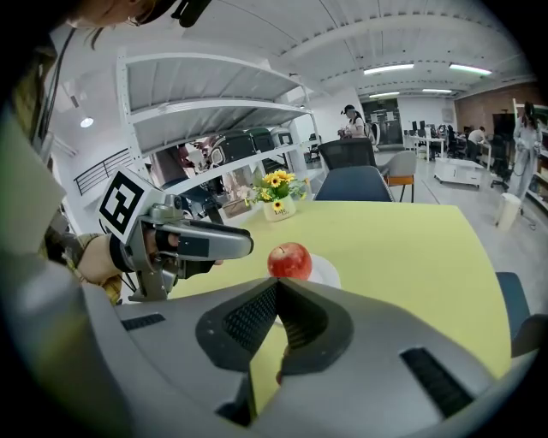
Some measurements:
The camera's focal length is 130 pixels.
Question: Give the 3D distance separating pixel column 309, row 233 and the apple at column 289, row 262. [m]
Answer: The Euclidean distance from pixel column 309, row 233 to the apple at column 289, row 262 measures 0.179 m.

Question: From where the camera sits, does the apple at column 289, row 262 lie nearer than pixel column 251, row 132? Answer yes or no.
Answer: Yes.

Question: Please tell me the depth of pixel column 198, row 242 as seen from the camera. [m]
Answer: From where the picture was taken, pixel column 198, row 242 is about 0.115 m away.

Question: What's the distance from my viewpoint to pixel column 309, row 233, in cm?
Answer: Along the camera's viewing axis, pixel column 309, row 233 is 36.4 cm out.

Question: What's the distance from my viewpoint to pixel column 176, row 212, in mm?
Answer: Looking through the camera, pixel column 176, row 212 is about 158 mm away.

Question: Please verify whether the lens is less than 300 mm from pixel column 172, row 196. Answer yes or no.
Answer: Yes.

